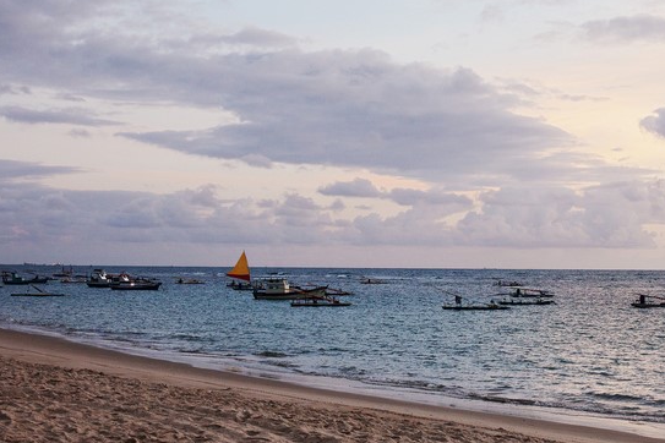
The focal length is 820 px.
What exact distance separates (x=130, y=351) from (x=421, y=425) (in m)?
20.9

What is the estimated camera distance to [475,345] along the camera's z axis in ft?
127

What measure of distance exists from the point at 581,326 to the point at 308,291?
27237 mm

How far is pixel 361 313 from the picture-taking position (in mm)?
64914

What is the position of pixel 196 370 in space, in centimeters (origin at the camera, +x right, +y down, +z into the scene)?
(-416, 465, 2570)

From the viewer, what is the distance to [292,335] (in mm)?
44136

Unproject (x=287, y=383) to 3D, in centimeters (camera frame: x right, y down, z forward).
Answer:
(-125, 460, 2308)

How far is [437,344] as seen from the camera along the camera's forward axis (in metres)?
39.3

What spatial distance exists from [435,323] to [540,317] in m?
12.5

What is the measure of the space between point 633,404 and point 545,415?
13.3 feet

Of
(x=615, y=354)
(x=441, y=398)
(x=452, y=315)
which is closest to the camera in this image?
(x=441, y=398)

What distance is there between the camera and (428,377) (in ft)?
87.5

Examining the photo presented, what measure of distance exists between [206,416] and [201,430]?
1308 millimetres

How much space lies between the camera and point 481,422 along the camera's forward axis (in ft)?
53.8

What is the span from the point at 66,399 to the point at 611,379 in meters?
18.1

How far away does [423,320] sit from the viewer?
5835 centimetres

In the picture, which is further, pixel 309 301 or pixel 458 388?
pixel 309 301

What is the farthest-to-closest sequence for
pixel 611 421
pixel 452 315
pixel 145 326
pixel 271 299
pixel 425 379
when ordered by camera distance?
pixel 271 299, pixel 452 315, pixel 145 326, pixel 425 379, pixel 611 421

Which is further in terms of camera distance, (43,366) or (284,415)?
(43,366)

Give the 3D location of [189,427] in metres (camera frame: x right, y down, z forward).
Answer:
(-2.24, 3.27, 13.03)

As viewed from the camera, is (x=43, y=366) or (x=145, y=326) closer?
(x=43, y=366)

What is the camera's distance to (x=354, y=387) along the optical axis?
23.5 meters

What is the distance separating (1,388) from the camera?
54.2 ft
